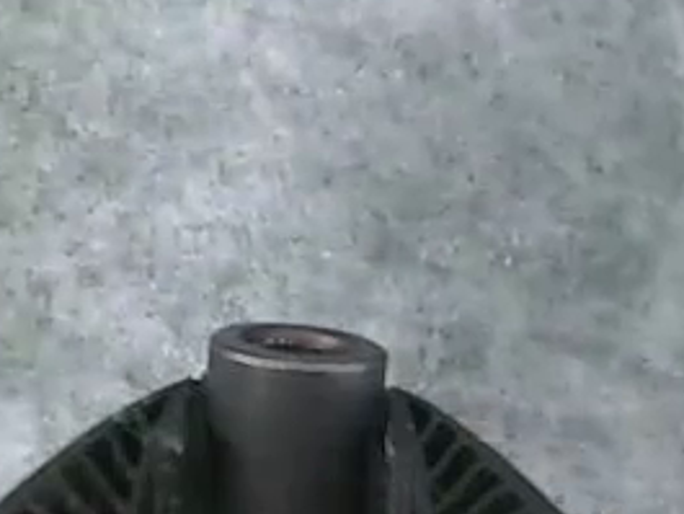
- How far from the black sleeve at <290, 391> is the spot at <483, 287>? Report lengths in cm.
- About 4.1 centimetres.
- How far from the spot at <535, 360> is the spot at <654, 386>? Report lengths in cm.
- About 1.6 centimetres.
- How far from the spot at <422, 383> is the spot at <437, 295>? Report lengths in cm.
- About 1.2 centimetres.
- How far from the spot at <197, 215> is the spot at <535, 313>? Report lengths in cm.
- About 4.5 centimetres.
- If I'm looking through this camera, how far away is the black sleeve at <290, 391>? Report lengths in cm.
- About 11.8 centimetres.
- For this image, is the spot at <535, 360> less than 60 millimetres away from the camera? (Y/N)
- N.
